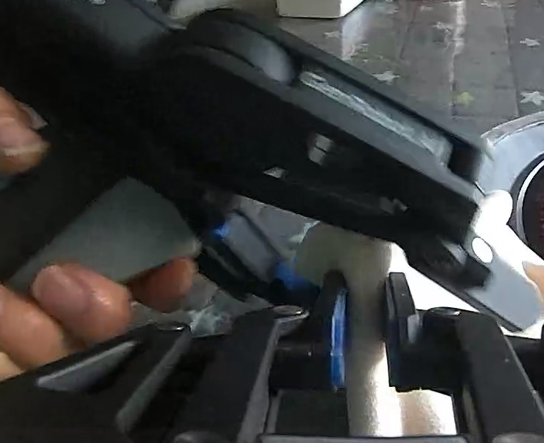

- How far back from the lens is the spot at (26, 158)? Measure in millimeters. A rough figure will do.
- approx. 139 mm
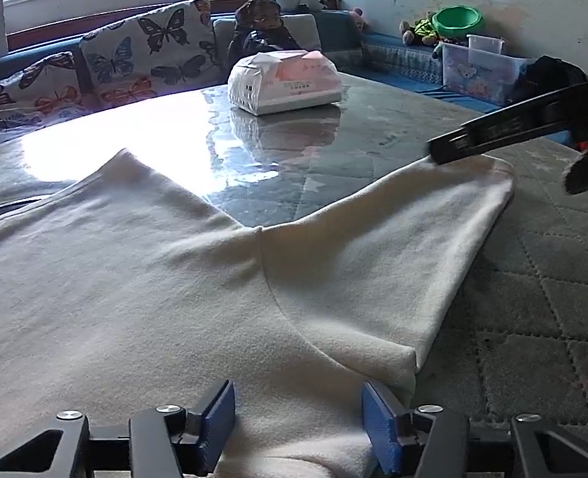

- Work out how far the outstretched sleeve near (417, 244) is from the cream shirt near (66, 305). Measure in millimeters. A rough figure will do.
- approx. 199 mm
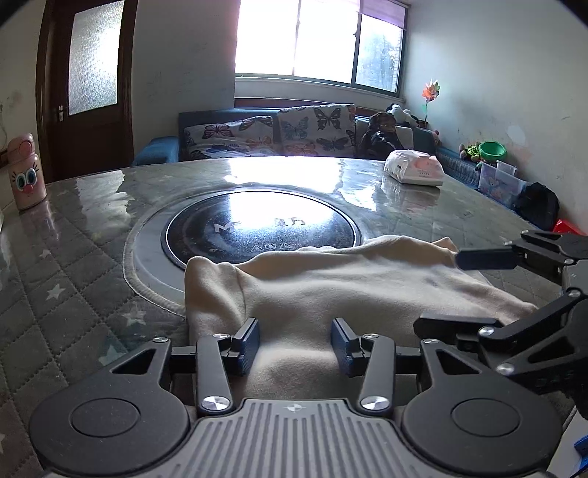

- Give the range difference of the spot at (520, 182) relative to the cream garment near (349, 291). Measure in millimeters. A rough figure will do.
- approx. 1258 mm
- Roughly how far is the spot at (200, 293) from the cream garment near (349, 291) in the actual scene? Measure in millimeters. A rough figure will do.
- approx. 101 mm
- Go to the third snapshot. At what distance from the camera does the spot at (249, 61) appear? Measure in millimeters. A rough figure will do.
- approx. 2122 mm
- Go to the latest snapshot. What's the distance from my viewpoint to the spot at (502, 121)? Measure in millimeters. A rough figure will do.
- approx. 1605 mm
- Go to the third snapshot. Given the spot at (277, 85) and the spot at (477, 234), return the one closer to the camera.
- the spot at (477, 234)
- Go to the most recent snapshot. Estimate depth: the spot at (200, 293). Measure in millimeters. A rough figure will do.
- approx. 168 mm
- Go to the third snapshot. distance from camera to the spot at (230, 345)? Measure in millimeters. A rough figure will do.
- approx. 110 mm
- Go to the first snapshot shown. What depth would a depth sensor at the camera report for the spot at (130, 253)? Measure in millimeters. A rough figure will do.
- approx. 154 mm
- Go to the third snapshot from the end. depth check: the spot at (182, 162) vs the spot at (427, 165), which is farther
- the spot at (182, 162)
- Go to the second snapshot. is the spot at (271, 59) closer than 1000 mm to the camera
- yes
